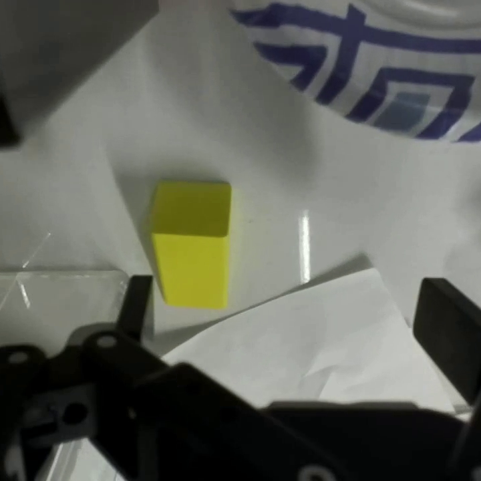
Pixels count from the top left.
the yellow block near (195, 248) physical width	3.0 centimeters.
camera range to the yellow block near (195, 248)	19.0 centimeters.
